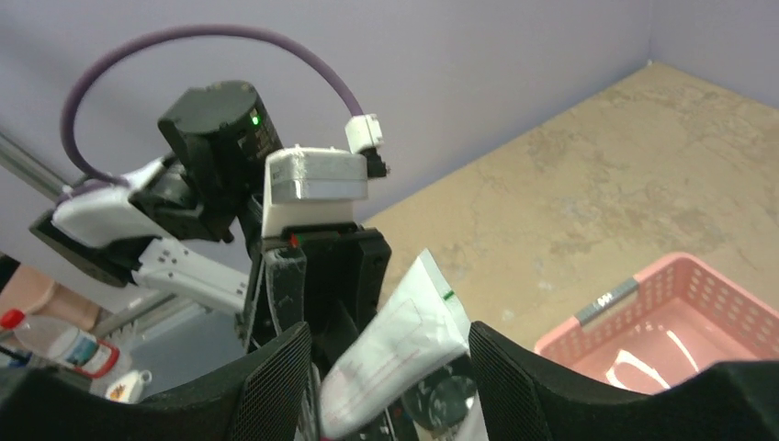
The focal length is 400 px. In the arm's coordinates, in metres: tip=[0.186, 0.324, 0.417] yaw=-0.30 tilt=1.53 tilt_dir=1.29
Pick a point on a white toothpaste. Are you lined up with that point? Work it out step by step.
White toothpaste: pixel (412, 339)
Going straight down, the gripper lands at: (432, 376)
Error right in the image ≈ -0.006 m
Error up in the image ≈ 0.016 m
Image right, in the arm's axes = (cos(yaw), sin(yaw)) = (cos(-0.30), sin(-0.30)) = (0.955, -0.296)
Image up, in the arm's axes = (-sin(yaw), cos(yaw)) = (0.296, 0.955)
Move = error right * image right + error up * image up = -0.006 * (0.955, -0.296) + 0.016 * (0.296, 0.955) = (-0.001, 0.017) m
Target = tip + move = (0.186, 0.324) + (-0.001, 0.017) = (0.185, 0.341) m
Length of the move = sqrt((-0.001)^2 + 0.017^2) = 0.017 m
Lined up (within 0.02 m)? 0.017 < 0.02, so yes
